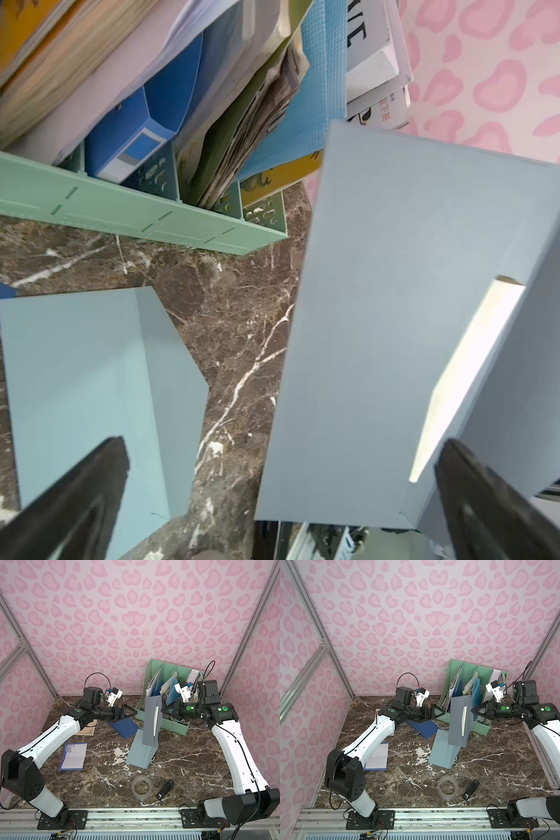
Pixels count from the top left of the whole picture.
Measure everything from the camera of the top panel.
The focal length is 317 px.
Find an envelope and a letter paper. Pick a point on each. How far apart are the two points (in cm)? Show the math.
Envelope: at (393, 308), depth: about 13.6 cm
Letter paper: at (461, 371), depth: about 15.0 cm
Gap in the image plane: about 4.8 cm
Depth gap = 15.0 - 13.6 = 1.4 cm
Distance = sqrt(gap in the image plane^2 + depth gap^2) = sqrt(4.8^2 + 1.4^2) = 5.0 cm
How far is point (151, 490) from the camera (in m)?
0.31
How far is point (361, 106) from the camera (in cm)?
32.3
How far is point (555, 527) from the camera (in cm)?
6.5
